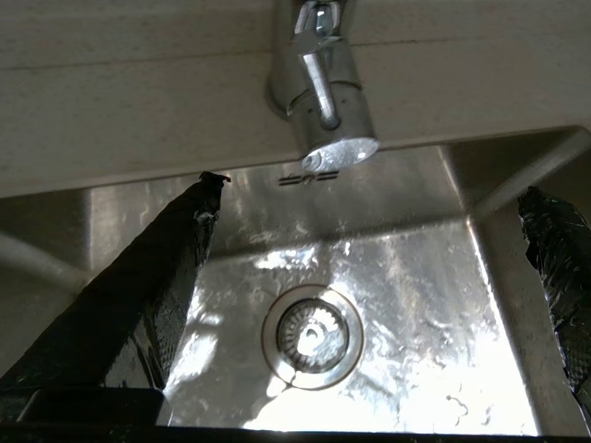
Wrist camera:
Question: Tell me the distance from the camera to the surface at (481,282).
Answer: 47.5cm

Question: Tell me the distance from the camera to the surface at (414,245).
Answer: 49.1cm

Question: Tell me the distance from the camera to the surface at (140,59).
Answer: 31.0cm

Question: Tell me the distance from the camera to the surface at (260,170).
Answer: 30.7cm

Question: Tell me the distance from the camera to the surface at (385,387).
Answer: 43.8cm

Question: Tell me the distance from the camera to the surface at (237,238).
Answer: 43.3cm

Question: How far is the surface at (197,72) from where the picture was taken?
Answer: 31.2cm

Question: how far the surface at (237,238) from the surface at (197,72)
Answer: 17.8cm

